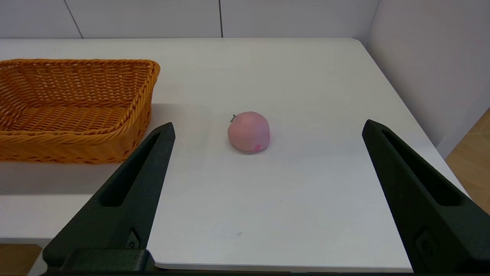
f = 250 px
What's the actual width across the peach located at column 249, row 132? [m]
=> roughly 0.059 meters
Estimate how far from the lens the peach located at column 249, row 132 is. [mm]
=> roughly 329 millimeters
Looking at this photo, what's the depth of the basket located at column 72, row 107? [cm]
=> roughly 43.1 centimeters
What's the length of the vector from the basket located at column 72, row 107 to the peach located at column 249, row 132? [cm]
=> roughly 32.7 centimeters
